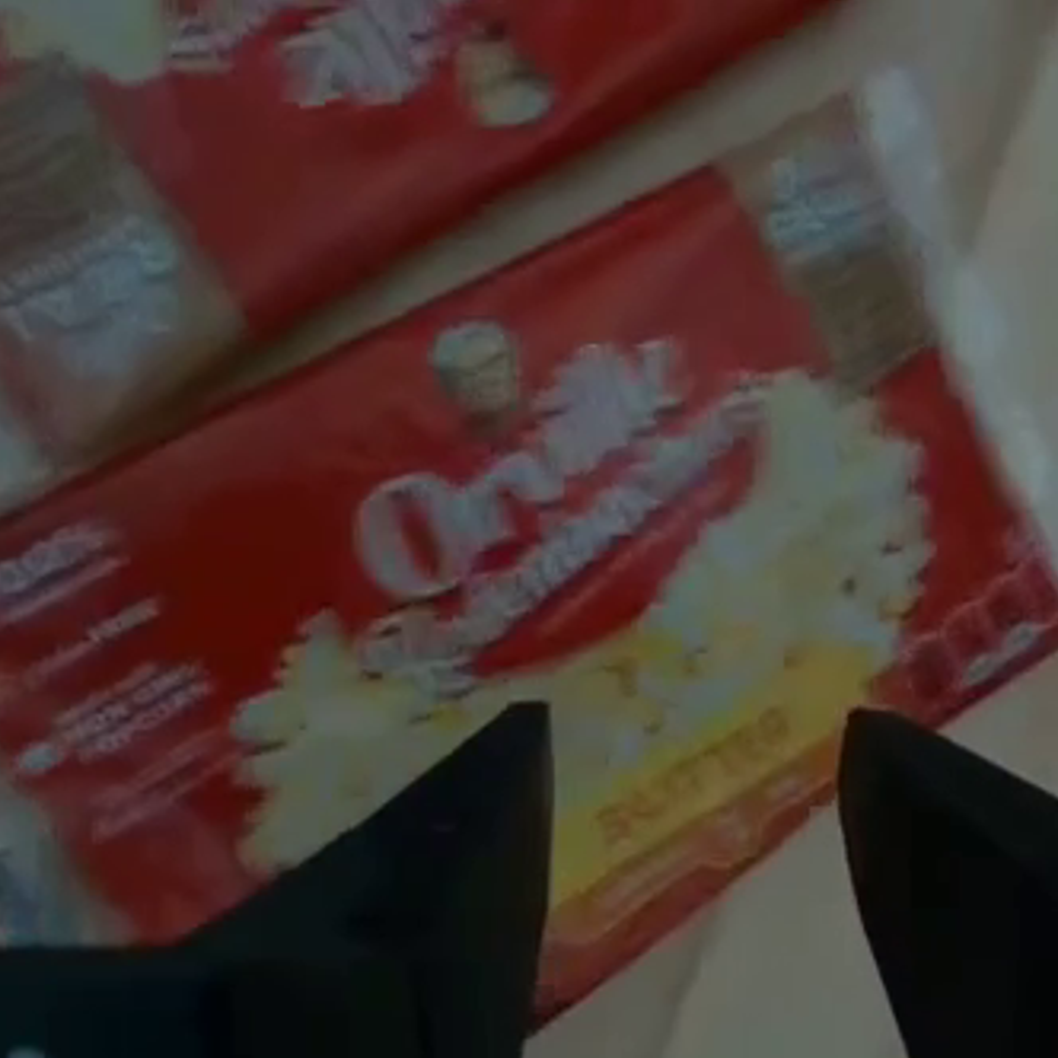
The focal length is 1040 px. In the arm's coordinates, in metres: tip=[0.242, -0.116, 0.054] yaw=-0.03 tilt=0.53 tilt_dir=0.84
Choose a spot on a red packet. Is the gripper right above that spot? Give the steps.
Red packet: at (514, 613)
Going straight down, the gripper lands at: (575, 719)
Error right in the picture ≈ -0.009 m
Error up in the picture ≈ 0.016 m
Picture right, in the arm's axes = (cos(yaw), sin(yaw)) = (cos(-0.03), sin(-0.03)) = (1.000, -0.030)
Picture up, in the arm's axes = (-sin(yaw), cos(yaw)) = (0.030, 1.000)
Move = error right × picture right + error up × picture up = -0.009 × (1.000, -0.030) + 0.016 × (0.030, 1.000) = (-0.009, 0.016) m
Target = tip + move = (0.242, -0.116) + (-0.009, 0.016) = (0.233, -0.100) m
Length of the move = √((-0.009)² + 0.016²) = 0.018 m
Lined up (within 0.02 m)? 0.018 < 0.02, so yes
